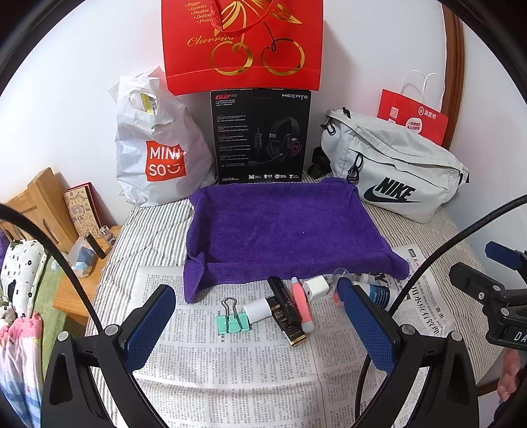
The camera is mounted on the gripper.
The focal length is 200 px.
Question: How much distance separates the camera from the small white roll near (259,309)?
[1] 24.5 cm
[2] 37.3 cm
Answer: [1] 24.5 cm

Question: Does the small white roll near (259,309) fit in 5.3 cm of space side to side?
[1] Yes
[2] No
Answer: [1] Yes

